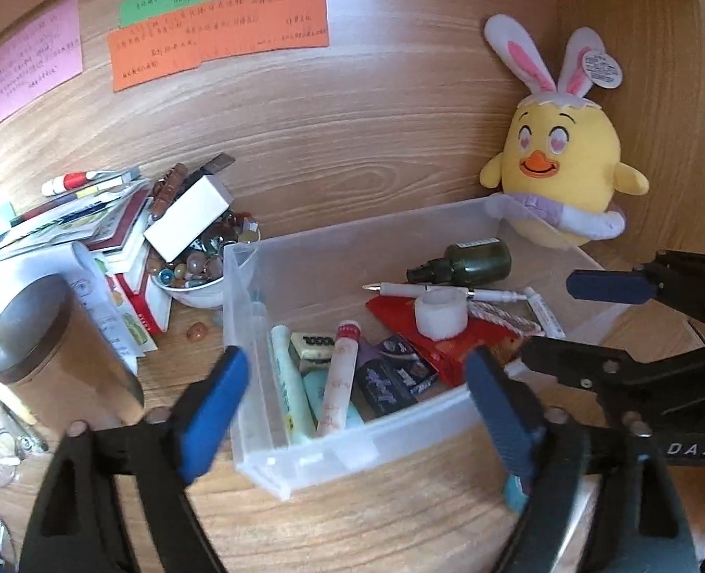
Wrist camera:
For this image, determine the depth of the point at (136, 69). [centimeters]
18.7 centimeters
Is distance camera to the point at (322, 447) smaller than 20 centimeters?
yes
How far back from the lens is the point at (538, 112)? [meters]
0.255 meters
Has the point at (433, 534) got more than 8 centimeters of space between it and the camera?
yes
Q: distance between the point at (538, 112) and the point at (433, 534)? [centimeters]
37.2 centimeters
